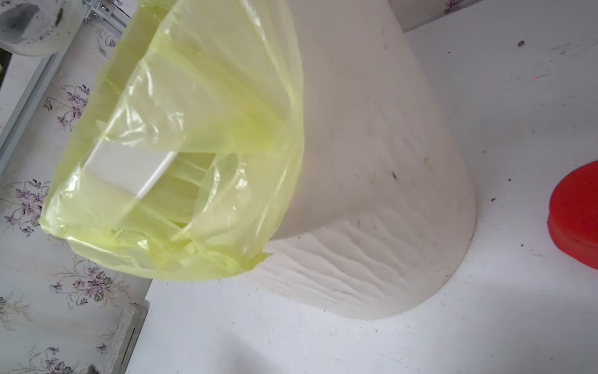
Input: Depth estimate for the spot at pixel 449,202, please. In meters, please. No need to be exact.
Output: 0.26 m
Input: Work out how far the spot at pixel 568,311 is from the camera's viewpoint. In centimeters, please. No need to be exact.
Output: 25 cm
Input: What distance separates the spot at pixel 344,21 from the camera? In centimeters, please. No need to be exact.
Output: 15 cm
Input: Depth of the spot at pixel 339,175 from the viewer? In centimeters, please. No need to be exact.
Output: 17 cm
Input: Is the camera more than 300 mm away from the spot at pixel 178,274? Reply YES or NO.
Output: NO
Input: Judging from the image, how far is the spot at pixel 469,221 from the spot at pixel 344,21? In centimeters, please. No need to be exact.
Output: 22 cm
